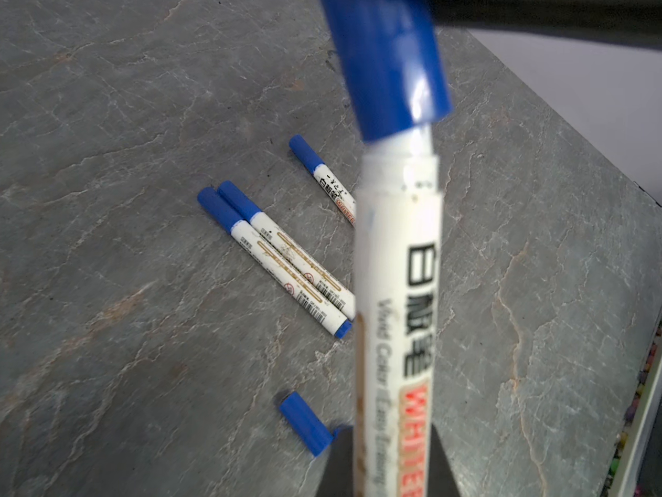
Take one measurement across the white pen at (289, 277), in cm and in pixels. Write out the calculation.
True size ≈ 13.7 cm
Edge pixels: (200, 191), (346, 332)
Apparent size = sqrt((346 - 200)^2 + (332 - 191)^2) = 203 px
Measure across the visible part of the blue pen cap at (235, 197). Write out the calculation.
True size ≈ 3.3 cm
Edge pixels: (221, 183), (253, 215)
Apparent size = sqrt((253 - 221)^2 + (215 - 183)^2) = 45 px
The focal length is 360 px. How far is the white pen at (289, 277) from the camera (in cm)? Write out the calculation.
Depth = focal length * true size / apparent size = 360 * 13.7 / 203 = 24.3 cm
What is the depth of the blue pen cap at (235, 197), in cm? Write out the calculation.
Depth = focal length * true size / apparent size = 360 * 3.3 / 45 = 26.4 cm
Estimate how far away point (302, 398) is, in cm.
21.8
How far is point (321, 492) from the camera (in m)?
0.064
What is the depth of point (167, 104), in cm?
28.8
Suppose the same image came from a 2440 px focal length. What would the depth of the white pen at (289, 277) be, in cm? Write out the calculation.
Depth = focal length * true size / apparent size = 2440 * 13.7 / 203 = 164.7 cm
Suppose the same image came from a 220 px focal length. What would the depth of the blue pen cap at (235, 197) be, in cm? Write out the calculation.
Depth = focal length * true size / apparent size = 220 * 3.3 / 45 = 16.1 cm
